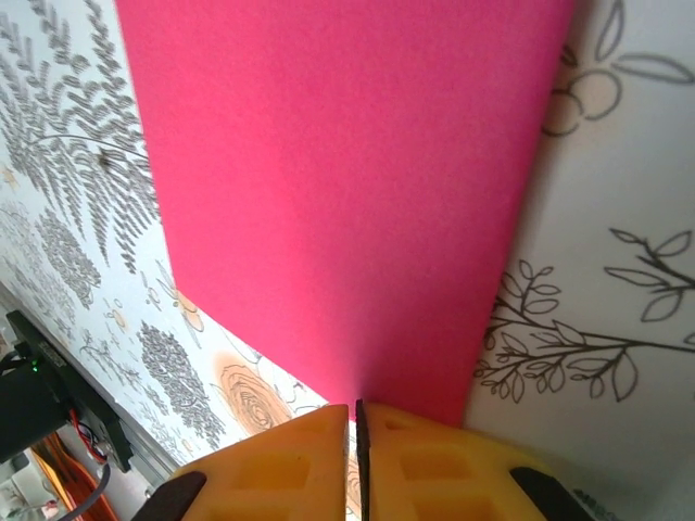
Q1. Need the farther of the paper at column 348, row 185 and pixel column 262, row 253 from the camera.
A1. pixel column 262, row 253

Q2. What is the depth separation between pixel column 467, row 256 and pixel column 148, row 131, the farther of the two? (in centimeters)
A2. 4.3 cm

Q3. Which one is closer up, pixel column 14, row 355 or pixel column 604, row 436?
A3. pixel column 604, row 436

